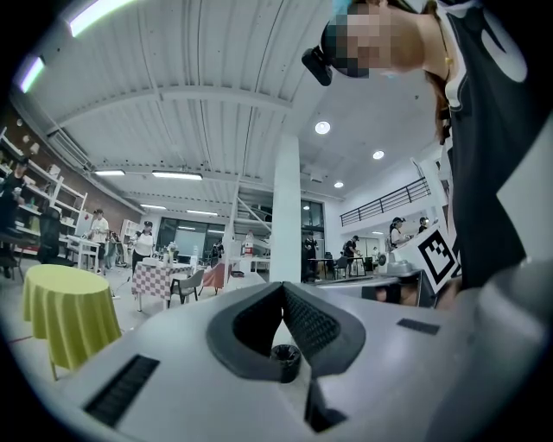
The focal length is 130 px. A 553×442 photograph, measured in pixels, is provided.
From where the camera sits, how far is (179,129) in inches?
64.63

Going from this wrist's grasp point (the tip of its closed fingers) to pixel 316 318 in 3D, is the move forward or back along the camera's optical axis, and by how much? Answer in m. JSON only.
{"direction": "back", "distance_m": 0.042}

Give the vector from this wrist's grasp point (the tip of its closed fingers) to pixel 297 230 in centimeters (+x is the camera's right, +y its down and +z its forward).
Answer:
(17.5, 5.8, 119.2)

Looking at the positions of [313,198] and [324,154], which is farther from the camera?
[313,198]

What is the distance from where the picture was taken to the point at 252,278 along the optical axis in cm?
231.7

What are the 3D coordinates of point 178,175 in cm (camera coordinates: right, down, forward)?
(-215.8, -93.1, 230.3)

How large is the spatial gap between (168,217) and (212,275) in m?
3.77

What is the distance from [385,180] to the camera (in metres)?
5.53

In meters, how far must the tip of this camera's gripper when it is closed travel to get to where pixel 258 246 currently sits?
1.61

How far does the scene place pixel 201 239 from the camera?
485.7 centimetres

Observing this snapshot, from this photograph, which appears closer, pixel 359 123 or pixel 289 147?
pixel 289 147

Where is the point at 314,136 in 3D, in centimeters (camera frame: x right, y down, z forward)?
(134.5, -313.7, 439.1)

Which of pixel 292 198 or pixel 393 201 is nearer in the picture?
pixel 292 198

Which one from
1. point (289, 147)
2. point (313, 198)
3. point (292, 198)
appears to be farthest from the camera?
point (313, 198)

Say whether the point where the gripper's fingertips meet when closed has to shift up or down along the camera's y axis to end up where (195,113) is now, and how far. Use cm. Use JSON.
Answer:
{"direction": "up", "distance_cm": 164.4}

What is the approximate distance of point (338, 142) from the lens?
449.9cm

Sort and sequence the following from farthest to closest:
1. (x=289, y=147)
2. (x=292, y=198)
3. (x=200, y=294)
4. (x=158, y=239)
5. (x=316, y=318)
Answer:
(x=158, y=239)
(x=200, y=294)
(x=289, y=147)
(x=292, y=198)
(x=316, y=318)

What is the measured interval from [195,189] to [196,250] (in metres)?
2.54

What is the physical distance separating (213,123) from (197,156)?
987mm

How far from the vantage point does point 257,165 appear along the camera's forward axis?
8.870 feet

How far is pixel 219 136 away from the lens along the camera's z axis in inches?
75.91

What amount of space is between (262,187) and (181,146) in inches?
79.02

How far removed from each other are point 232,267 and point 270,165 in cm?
252.6

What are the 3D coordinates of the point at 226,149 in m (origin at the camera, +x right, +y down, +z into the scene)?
(-1.012, -1.337, 2.237)

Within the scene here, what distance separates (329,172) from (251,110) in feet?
19.07

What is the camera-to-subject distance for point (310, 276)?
9.329ft

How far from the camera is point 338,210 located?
789.5cm
